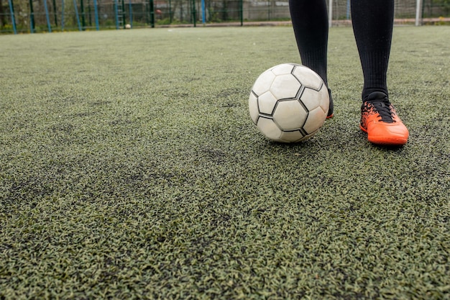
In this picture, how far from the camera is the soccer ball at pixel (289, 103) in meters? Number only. 1.42
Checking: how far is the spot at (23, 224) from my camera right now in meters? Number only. 1.12
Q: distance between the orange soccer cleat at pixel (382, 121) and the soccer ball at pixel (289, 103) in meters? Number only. 0.27
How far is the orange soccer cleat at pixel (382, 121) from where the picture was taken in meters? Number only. 1.47
